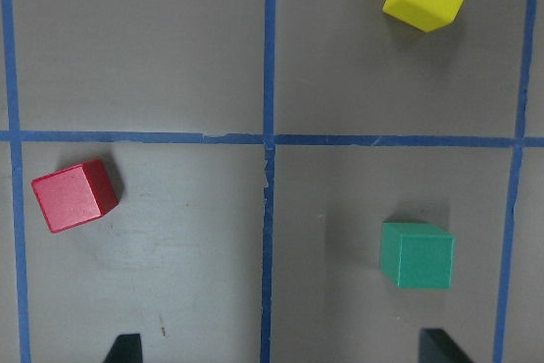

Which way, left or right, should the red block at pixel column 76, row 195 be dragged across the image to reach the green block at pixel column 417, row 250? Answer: right
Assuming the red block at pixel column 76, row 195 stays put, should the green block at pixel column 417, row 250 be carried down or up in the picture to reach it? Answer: up
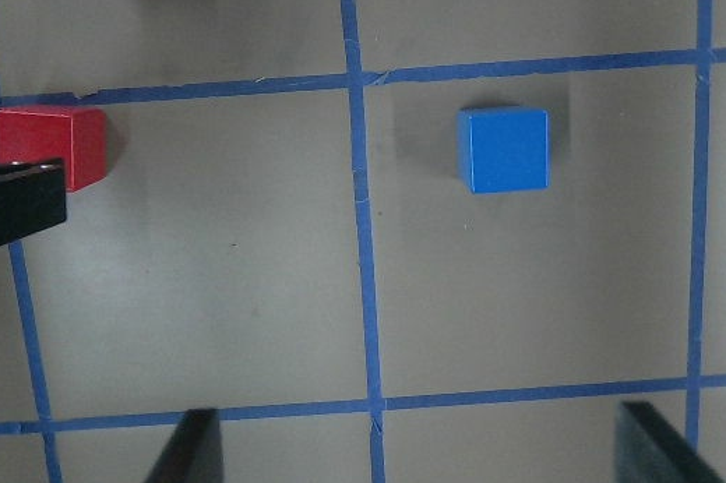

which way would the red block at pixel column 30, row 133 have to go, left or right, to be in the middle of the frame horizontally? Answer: right
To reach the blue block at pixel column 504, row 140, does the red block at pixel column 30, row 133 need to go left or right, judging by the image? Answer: right
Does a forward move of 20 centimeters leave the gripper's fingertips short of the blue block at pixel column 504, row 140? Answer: yes
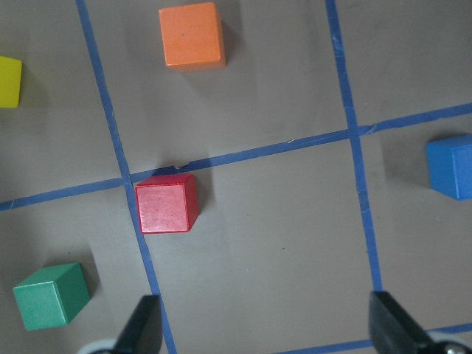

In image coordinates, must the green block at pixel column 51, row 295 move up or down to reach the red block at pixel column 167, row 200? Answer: up
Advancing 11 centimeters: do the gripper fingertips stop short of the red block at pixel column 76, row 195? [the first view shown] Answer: yes
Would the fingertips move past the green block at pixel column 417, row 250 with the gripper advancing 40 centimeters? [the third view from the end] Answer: yes
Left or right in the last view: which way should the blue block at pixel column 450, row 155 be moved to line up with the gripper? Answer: left
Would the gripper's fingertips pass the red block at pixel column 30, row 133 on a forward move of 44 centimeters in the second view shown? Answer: yes
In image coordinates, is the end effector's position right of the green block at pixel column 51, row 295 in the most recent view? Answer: yes
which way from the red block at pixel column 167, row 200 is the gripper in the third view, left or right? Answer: right
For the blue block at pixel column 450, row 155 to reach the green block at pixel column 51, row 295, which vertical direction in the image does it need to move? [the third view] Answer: down
